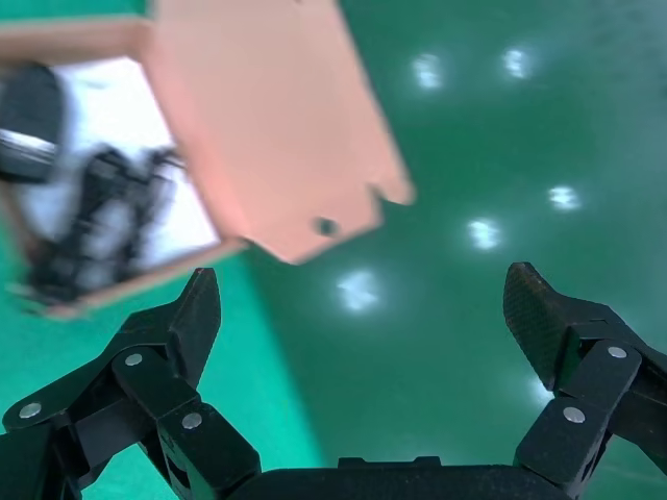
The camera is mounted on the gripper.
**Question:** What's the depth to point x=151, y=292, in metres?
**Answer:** It's about 0.436 metres away.

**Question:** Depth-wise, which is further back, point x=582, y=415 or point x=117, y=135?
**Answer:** point x=117, y=135

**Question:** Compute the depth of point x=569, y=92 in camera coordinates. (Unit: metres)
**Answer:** Looks like 0.763 metres.

